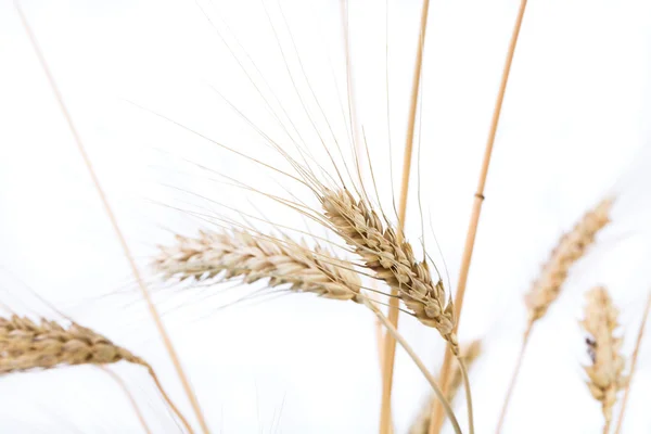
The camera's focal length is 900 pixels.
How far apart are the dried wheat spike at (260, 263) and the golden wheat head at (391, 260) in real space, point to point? 2.1 inches
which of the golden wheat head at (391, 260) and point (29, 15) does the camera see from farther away point (29, 15)
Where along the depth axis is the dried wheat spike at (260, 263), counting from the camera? 13.7 inches
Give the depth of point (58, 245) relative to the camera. 20.2 inches
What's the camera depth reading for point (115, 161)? 20.1 inches
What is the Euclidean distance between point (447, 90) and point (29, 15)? 9.5 inches
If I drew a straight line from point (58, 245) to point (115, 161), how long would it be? 2.3 inches
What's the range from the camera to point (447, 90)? 20.4 inches
